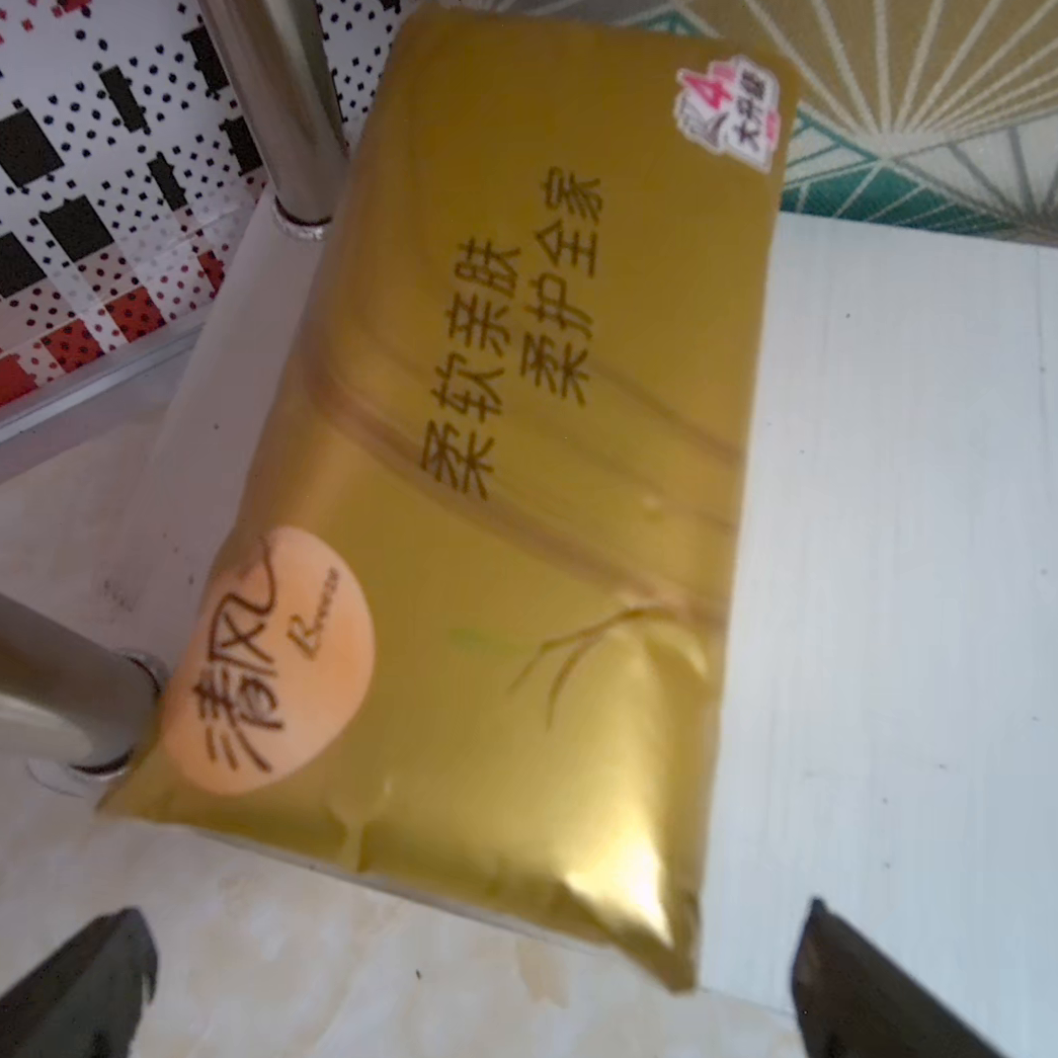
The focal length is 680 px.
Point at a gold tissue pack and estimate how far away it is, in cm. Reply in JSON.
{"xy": [444, 692], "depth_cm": 8.5}
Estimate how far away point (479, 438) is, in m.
0.10
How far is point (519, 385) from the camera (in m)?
0.10
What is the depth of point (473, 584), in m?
0.09
